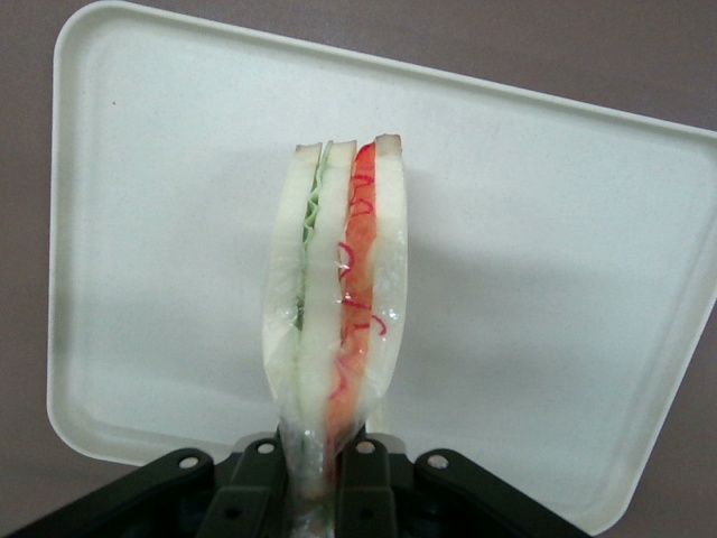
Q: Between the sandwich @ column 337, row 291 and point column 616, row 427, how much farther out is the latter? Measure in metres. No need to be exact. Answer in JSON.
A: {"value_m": 0.14}
